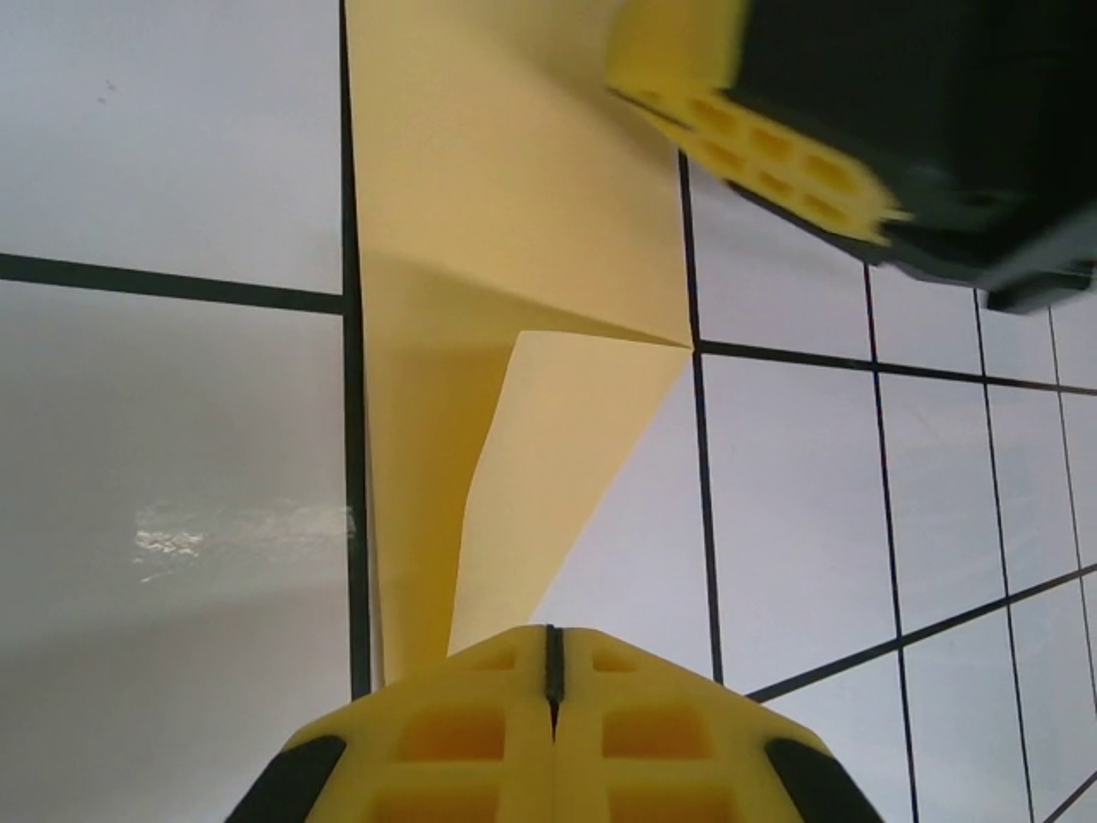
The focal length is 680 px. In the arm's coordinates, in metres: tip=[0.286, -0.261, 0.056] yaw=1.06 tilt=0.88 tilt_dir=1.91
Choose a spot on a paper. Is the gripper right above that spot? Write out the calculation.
Paper: pixel (497, 258)
Going straight down, the gripper lands at: (400, 622)
Offset right in the picture ≈ 0.020 m
Offset up in the picture ≈ 0.077 m
Picture right, in the arm's axes = (cos(yaw), sin(yaw)) = (cos(1.06), sin(1.06)) = (0.489, 0.872)
Picture up, in the arm's axes = (-sin(yaw), cos(yaw)) = (-0.872, 0.489)
Move = offset right × picture right + offset up × picture up = 0.020 × (0.489, 0.872) + 0.077 × (-0.872, 0.489) = (-0.057, 0.055) m
Target = tip + move = (0.286, -0.261) + (-0.057, 0.055) = (0.229, -0.206) m
Length of the move = √((-0.057)² + 0.055²) = 0.079 m
Lined up (within 0.02 m)? 0.079 ≥ 0.02, so no
